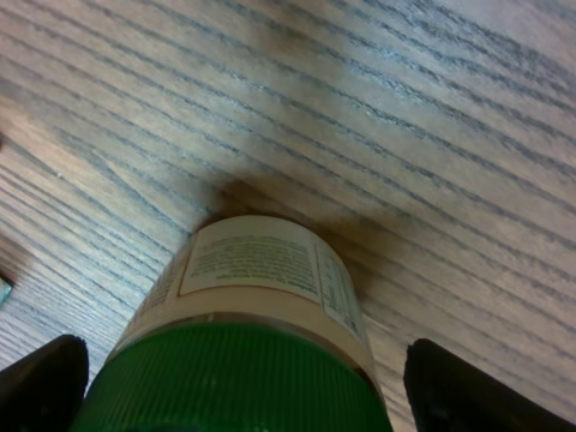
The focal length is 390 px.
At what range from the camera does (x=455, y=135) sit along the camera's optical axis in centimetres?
12.2

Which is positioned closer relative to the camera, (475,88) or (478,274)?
(475,88)

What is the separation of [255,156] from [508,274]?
0.307 ft

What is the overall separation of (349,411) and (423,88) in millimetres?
91

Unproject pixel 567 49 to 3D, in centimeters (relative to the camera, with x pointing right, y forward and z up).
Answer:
(7.6, 11.4, 4.6)

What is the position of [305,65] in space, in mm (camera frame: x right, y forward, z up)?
(5, 116, 45)

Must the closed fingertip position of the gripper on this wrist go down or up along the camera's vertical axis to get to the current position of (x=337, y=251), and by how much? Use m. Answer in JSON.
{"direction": "up", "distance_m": 0.022}

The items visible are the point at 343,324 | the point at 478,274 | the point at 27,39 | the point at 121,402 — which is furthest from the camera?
the point at 478,274

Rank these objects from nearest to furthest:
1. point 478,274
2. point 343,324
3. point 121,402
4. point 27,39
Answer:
1. point 121,402
2. point 343,324
3. point 27,39
4. point 478,274

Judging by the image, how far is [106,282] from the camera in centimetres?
14.2

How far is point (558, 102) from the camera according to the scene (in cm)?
11.9

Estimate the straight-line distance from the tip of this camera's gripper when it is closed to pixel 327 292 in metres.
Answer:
0.025

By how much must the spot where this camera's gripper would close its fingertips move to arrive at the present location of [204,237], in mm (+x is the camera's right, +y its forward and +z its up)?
(-15, 22, 28)

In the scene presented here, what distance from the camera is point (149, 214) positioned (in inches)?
5.21

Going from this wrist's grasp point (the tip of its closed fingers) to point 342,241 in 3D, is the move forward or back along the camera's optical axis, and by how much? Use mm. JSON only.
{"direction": "forward", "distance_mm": 40}

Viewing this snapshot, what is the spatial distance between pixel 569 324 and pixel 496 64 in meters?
0.093

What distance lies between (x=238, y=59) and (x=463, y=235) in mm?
92

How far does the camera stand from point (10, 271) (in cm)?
14.2

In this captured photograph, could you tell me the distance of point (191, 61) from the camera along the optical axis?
0.379 feet

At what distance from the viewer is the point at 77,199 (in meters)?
0.131

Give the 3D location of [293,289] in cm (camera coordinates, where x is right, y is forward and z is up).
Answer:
(0.1, 8.9, -1.7)

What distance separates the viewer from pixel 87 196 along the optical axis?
0.428ft

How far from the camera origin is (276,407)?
6.1 centimetres

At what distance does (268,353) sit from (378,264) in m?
0.077

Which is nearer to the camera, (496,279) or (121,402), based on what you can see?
(121,402)

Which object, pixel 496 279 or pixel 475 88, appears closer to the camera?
pixel 475 88

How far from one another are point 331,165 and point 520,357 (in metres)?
0.100
